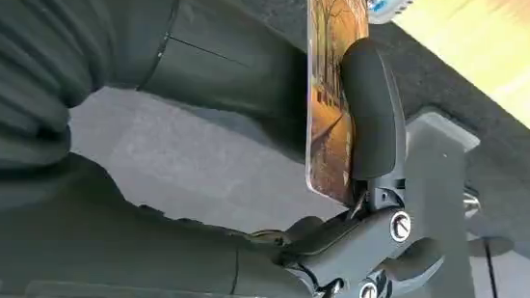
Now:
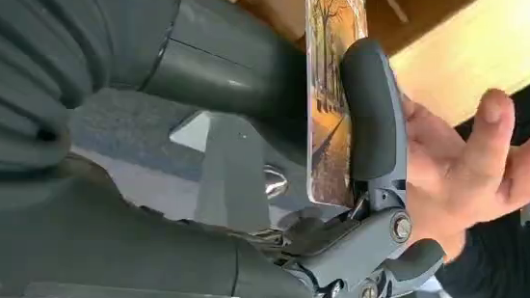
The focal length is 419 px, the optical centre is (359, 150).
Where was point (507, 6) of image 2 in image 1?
out of view
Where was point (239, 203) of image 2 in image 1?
[438, 228]
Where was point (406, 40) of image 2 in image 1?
out of view
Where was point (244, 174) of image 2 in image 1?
[444, 196]
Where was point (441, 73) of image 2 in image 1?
out of view
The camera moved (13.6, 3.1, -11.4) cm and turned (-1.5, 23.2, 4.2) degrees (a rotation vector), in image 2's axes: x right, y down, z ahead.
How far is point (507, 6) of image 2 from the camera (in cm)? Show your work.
In image 1: out of view, so can't triangulate
Depth ≈ 46.3 cm
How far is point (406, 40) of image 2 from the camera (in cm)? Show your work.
In image 1: out of view, so can't triangulate
Depth ≈ 27.0 cm
